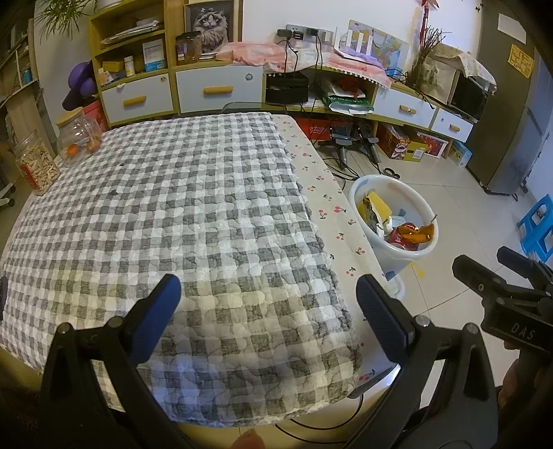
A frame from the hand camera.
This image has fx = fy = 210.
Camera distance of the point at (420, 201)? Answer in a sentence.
In camera coordinates, the point at (420, 201) has a depth of 34.0 centimetres.
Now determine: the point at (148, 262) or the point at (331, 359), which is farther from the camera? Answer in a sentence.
Comparing the point at (148, 262) with the point at (331, 359), the object at greater depth is the point at (148, 262).
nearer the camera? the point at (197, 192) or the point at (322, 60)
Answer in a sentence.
Of the point at (197, 192) and the point at (322, 60), the shallower in depth is the point at (197, 192).
